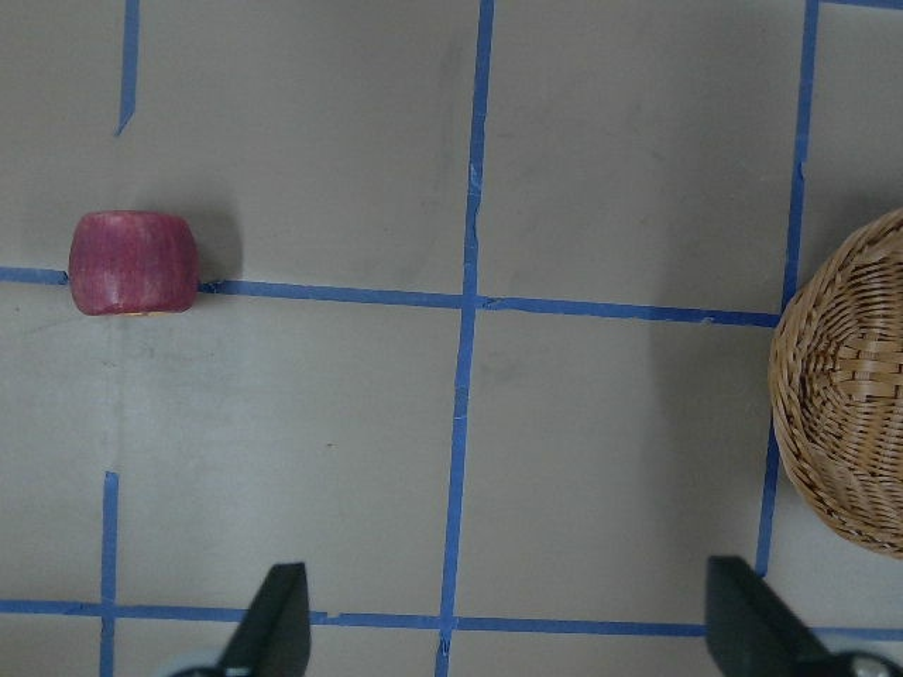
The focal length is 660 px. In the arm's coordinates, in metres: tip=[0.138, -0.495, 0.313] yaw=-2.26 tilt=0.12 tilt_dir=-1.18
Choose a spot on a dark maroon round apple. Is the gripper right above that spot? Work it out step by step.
Dark maroon round apple: at (133, 260)
Where the gripper would land: (447, 417)
Offset right in the picture: about -0.192 m
Offset up in the picture: about 0.110 m
Picture right, in the arm's axes = (cos(yaw), sin(yaw)) = (cos(-2.26), sin(-2.26)) = (-0.636, -0.772)
Picture up, in the arm's axes = (-sin(yaw), cos(yaw)) = (0.772, -0.636)
Move = offset right * picture right + offset up * picture up = -0.192 * (-0.636, -0.772) + 0.110 * (0.772, -0.636) = (0.207, 0.078) m
Goal = tip + move = (0.138, -0.495) + (0.207, 0.078) = (0.345, -0.417) m
Length of the move = sqrt(0.207^2 + 0.078^2) = 0.221 m
Lined up (within 0.02 m)? 0.221 >= 0.02, so no
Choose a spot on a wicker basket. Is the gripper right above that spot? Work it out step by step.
Wicker basket: at (835, 374)
Where the gripper would land: (447, 417)
Offset right in the picture: about 0.282 m
Offset up in the picture: about 0.024 m
Picture right, in the arm's axes = (cos(yaw), sin(yaw)) = (cos(-2.26), sin(-2.26)) = (-0.636, -0.772)
Picture up, in the arm's axes = (-sin(yaw), cos(yaw)) = (0.772, -0.636)
Move = offset right * picture right + offset up * picture up = 0.282 * (-0.636, -0.772) + 0.024 * (0.772, -0.636) = (-0.161, -0.233) m
Goal = tip + move = (0.138, -0.495) + (-0.161, -0.233) = (-0.023, -0.728) m
Length of the move = sqrt((-0.161)^2 + (-0.233)^2) = 0.283 m
Lined up (within 0.02 m)? 0.283 >= 0.02, so no
